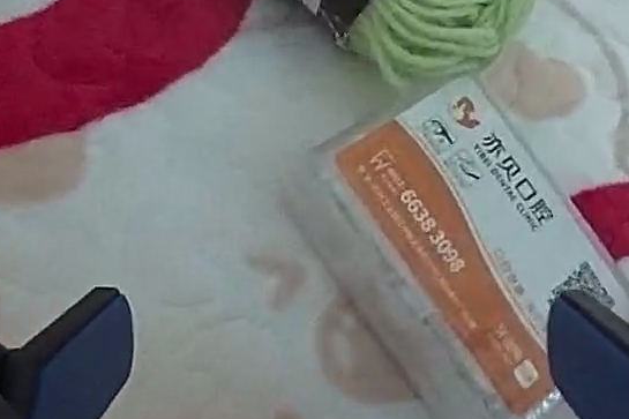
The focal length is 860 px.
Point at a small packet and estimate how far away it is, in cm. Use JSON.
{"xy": [429, 210], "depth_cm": 21.1}
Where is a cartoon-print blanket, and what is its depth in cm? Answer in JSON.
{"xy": [103, 112], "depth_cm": 22.2}
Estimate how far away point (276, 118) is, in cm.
23.8
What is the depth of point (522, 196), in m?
0.220
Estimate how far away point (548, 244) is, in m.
0.217
